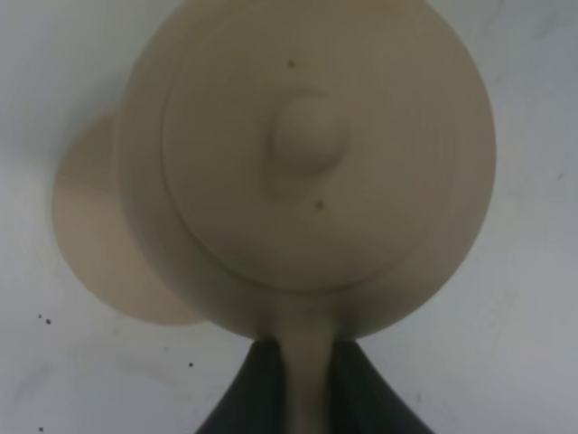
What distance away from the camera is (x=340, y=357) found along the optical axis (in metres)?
0.108

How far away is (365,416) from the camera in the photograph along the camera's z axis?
0.087 meters

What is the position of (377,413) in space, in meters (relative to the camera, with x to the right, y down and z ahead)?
(0.013, 0.030, 0.088)

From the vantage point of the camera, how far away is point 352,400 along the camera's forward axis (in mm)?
92

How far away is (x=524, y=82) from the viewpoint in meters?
0.232

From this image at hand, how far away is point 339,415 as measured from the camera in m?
0.102

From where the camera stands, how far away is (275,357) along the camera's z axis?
0.108 m

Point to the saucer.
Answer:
(90, 235)

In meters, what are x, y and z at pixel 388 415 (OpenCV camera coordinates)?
(0.015, 0.031, 0.088)

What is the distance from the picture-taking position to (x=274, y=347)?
11.3 cm

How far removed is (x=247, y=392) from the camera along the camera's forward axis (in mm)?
95
